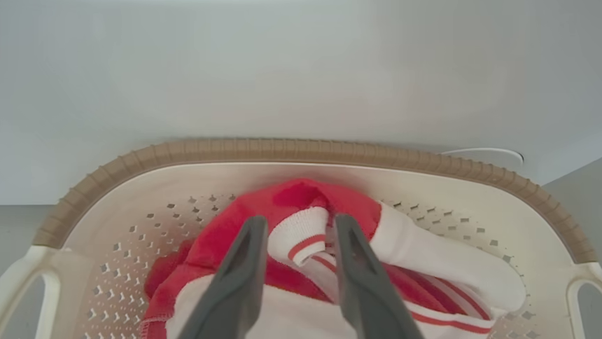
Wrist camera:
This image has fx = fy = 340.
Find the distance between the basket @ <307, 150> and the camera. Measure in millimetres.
That's 197 millimetres.

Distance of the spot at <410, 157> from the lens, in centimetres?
Depth: 20.0 centimetres.

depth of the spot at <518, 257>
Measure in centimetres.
Looks like 19.8 centimetres.

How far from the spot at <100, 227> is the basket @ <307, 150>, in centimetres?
Best guess: 12.8 centimetres.

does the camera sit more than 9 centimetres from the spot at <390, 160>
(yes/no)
yes

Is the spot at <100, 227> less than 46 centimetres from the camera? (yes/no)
yes

